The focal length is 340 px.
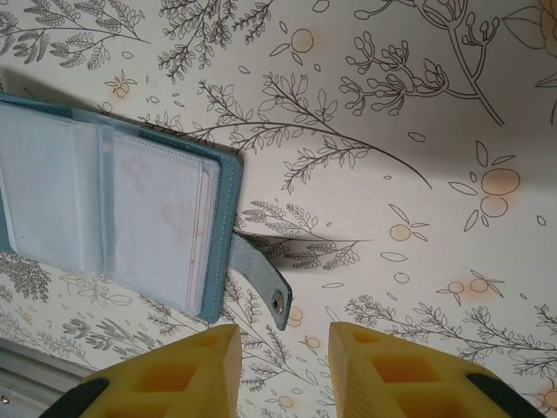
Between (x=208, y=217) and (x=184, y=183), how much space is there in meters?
0.02

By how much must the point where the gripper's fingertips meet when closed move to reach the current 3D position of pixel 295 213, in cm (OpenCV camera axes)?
(0.6, -3.3, 6.9)

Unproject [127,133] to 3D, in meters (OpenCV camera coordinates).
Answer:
(-0.078, -0.038, 0.172)

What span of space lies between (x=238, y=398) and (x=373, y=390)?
7.74 inches

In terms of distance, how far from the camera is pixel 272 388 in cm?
21.1

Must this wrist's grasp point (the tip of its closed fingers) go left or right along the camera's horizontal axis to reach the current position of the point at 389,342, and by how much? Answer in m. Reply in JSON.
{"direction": "right", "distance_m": 0.023}

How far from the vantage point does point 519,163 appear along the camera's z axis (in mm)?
124

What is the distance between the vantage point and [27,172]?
189 millimetres

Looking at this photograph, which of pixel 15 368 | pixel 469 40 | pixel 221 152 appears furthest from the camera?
pixel 15 368

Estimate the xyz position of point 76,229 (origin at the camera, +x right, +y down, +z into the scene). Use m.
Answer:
(-0.120, 0.012, 0.197)

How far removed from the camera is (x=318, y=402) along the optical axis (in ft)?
0.66

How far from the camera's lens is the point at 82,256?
7.90 inches

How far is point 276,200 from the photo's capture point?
163 millimetres

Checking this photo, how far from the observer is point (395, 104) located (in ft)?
0.43

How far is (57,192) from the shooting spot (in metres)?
0.19

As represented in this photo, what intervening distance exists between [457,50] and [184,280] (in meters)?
0.17

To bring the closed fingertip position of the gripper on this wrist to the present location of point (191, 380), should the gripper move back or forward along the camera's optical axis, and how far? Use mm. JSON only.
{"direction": "back", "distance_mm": 30}

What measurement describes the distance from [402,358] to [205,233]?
4.82 inches

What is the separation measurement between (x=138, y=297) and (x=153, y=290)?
0.089ft

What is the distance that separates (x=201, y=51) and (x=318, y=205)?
0.281 ft

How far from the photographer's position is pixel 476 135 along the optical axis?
0.13 metres

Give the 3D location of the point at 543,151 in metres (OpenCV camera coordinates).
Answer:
(0.094, -0.021, 0.121)

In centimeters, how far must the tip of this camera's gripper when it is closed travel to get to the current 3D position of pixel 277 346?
11.2

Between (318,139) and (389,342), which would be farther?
(318,139)

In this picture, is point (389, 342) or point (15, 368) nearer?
point (389, 342)

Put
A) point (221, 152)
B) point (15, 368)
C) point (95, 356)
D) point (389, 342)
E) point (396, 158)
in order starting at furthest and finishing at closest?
point (15, 368), point (95, 356), point (221, 152), point (396, 158), point (389, 342)

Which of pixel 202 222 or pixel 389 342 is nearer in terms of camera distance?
pixel 389 342
